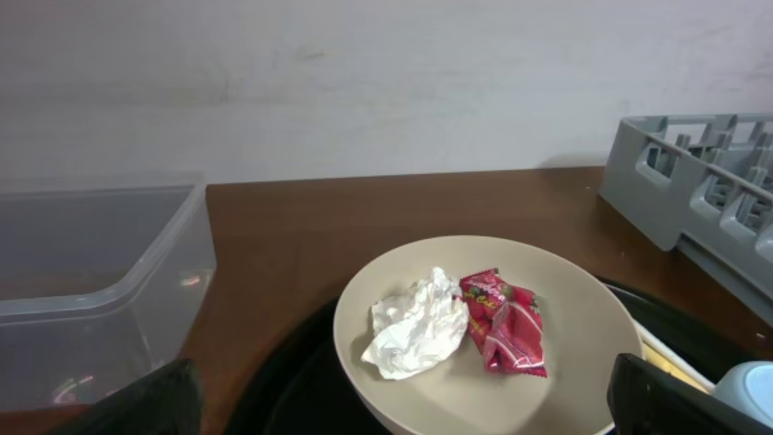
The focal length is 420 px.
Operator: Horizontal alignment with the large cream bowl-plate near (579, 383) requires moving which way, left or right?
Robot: right
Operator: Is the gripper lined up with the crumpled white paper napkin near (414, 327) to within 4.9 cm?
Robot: nope
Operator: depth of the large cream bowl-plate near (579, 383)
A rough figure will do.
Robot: 28 cm
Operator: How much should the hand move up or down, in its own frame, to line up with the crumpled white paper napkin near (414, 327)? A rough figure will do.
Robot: down: 11 cm
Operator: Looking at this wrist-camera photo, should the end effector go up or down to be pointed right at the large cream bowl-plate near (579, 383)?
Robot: down
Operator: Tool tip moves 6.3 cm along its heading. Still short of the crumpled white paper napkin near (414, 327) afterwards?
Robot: yep
